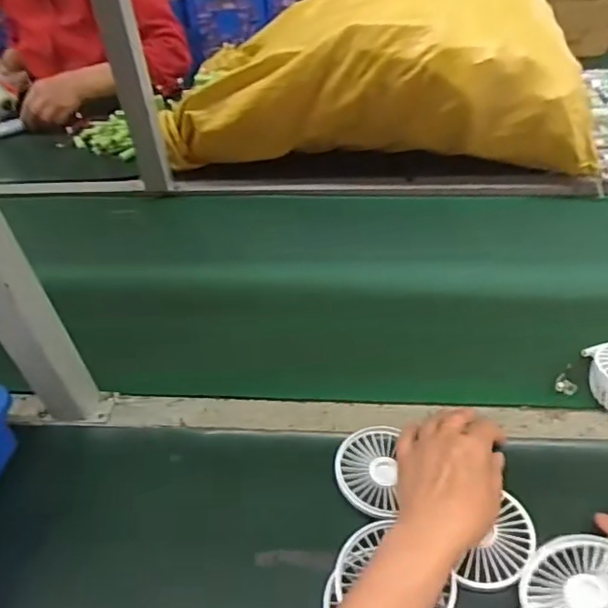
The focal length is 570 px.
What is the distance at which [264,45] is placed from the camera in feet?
3.695

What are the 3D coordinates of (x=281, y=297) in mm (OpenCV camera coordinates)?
(-32, -9, 804)

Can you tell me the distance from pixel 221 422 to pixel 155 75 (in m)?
0.862

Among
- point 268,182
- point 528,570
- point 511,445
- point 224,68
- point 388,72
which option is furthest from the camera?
point 224,68

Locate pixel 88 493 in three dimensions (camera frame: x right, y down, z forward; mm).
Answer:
(-226, 199, 590)

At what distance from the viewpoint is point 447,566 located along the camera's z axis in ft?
1.258

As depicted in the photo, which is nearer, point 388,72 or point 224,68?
point 388,72

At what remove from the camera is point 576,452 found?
1.617 ft

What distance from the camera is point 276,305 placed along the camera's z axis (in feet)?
2.613

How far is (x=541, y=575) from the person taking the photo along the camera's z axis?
42.1cm

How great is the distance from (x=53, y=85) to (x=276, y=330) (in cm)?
79.0

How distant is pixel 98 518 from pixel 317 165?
2.059 feet

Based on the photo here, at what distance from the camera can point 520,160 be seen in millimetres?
829

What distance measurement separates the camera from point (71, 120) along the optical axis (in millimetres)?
1060

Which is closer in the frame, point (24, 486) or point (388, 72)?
point (24, 486)

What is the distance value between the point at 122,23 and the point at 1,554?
26.65 inches

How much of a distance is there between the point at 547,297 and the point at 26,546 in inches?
29.15

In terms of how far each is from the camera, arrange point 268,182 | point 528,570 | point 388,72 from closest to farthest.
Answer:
point 528,570 < point 388,72 < point 268,182

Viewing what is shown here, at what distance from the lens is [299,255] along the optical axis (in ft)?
2.707

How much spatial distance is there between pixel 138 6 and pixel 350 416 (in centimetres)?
100.9

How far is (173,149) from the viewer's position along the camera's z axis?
0.908 m

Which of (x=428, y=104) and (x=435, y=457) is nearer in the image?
(x=435, y=457)

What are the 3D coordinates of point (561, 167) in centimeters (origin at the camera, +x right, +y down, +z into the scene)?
(37.0, -19.5, 81.4)
